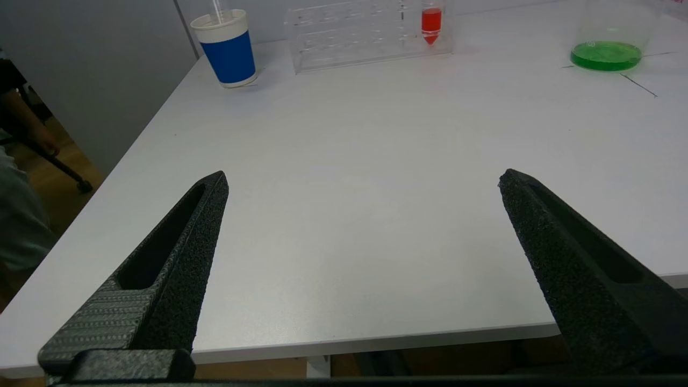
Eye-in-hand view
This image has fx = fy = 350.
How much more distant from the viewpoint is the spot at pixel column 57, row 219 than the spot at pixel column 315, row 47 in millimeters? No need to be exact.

1184 mm more distance.

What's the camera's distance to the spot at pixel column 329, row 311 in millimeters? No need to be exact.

Approximately 233 mm.

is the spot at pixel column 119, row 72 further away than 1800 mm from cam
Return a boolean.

False

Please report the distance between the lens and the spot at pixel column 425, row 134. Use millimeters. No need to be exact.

369 mm.

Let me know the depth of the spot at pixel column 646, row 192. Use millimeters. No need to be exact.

269 mm, roughly.

